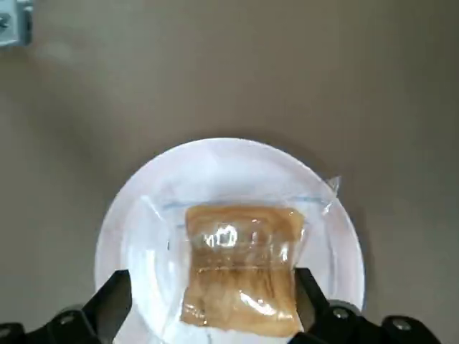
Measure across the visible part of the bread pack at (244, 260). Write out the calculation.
True size ≈ 7.7 cm
Endpoints: (241, 331), (247, 206)
Apparent size = √((247 - 241)² + (331 - 206)²) = 125 px
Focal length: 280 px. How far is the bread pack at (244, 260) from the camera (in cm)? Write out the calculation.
Depth = focal length · true size / apparent size = 280 · 7.7 / 125 = 17.2 cm
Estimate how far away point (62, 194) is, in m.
0.233
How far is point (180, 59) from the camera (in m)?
0.224
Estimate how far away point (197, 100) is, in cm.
22.0
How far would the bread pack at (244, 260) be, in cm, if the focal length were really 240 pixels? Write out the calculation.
Depth = focal length · true size / apparent size = 240 · 7.7 / 125 = 14.8 cm
